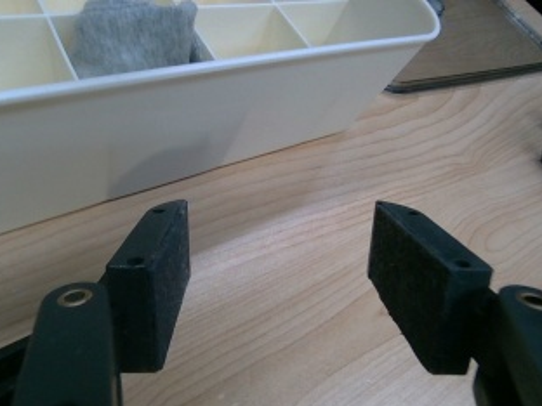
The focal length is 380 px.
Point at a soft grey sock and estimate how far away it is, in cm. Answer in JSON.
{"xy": [136, 37], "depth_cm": 14.6}
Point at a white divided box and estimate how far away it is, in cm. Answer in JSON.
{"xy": [16, 143], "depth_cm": 10.8}
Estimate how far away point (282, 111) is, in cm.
17.1
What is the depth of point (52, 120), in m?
0.107
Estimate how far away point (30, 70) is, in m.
0.163
